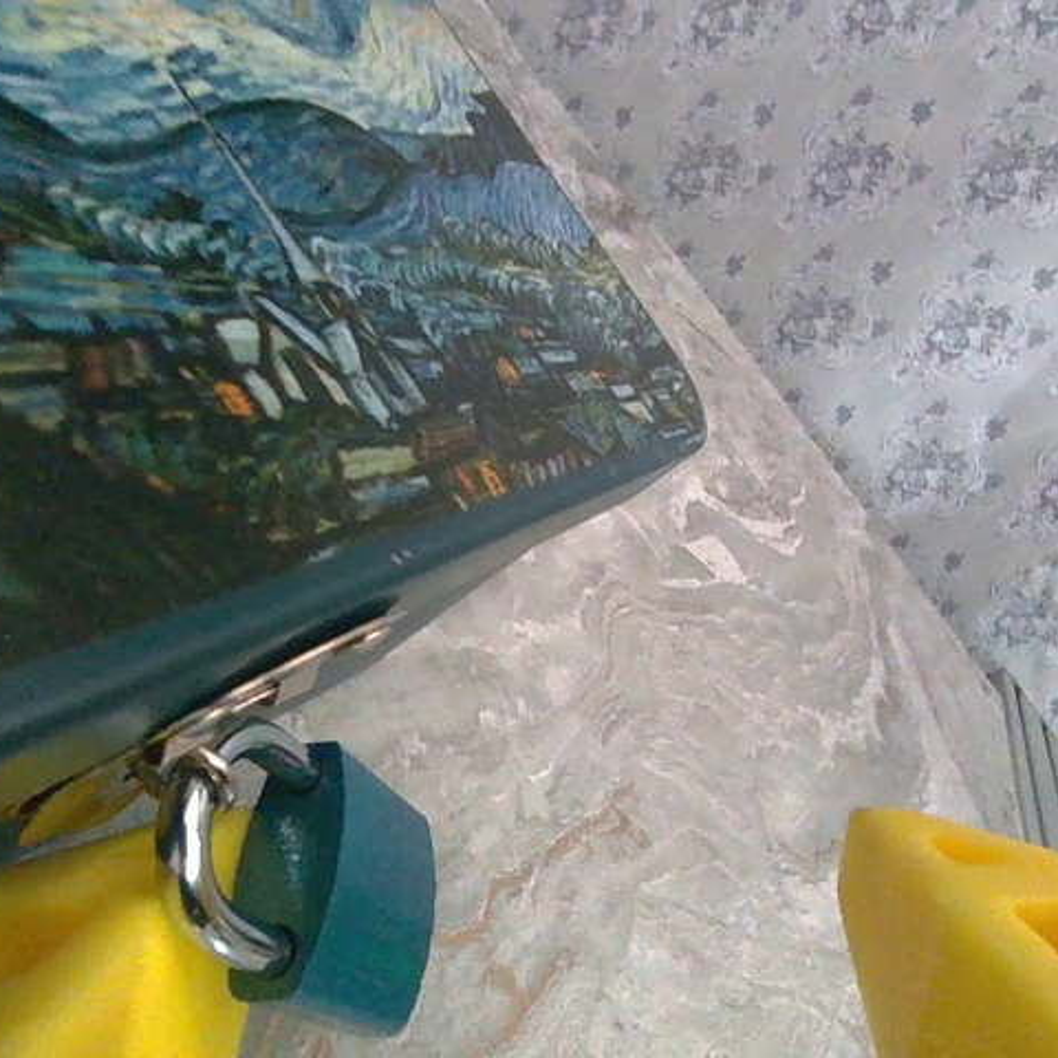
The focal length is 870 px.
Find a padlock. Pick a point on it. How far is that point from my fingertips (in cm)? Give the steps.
Where the fingertips would meet: pixel (554, 855), depth ≈ 9.3 cm
Padlock: pixel (322, 931), depth ≈ 7.9 cm
Ahead = object depth − fingertip depth = 7.9 − 9.3 = -1.4 cm
Right of the fingertips ≈ -2.1 cm
Down from the fingertips ≈ 0.2 cm
Total distance = √(ahead² + right² + down²) = √((-1.4)² + (-2.1)² + 0.2²) = 2.5 cm
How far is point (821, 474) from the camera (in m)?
0.47
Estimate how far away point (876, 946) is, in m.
0.08
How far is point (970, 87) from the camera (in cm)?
46.9
